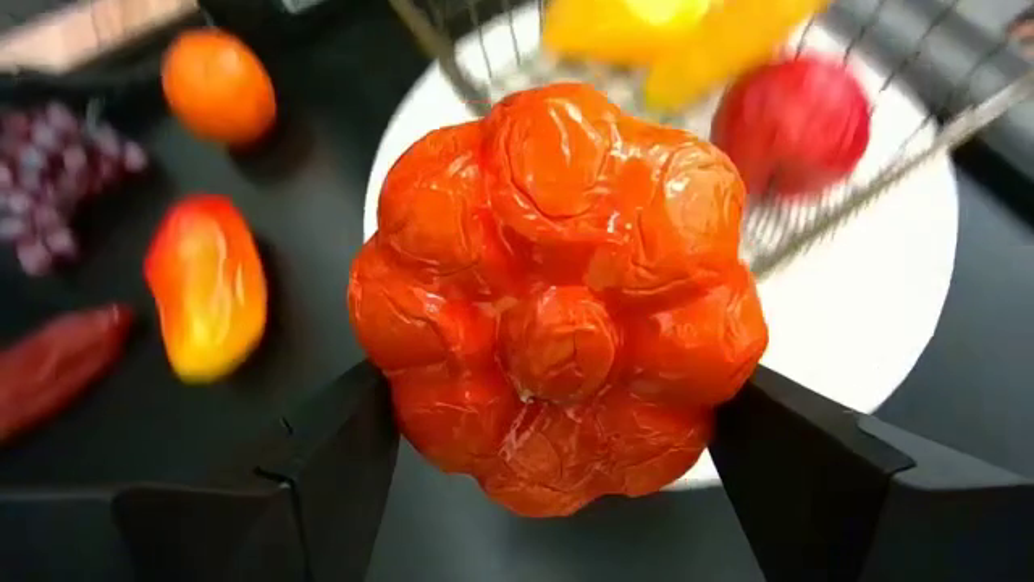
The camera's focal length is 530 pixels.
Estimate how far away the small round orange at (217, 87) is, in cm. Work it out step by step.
Physical size ≈ 6.9 cm
Endpoints: (182, 123), (252, 53)
Size in pixels = √((252 − 182)² + (123 − 53)²) = 99 px
Distance = focal length × physical size / size in pixels = 530 × 6.9 / 99 = 36.9 cm
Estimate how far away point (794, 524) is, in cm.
7.4
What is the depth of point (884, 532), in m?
0.06
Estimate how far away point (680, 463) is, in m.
0.09
